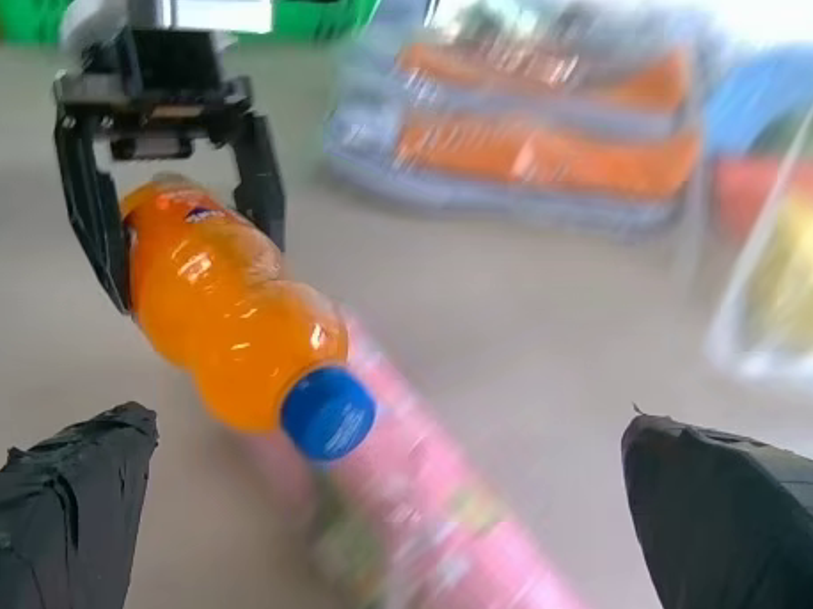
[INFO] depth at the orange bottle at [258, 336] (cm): 22.2
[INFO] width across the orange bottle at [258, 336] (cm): 4.4
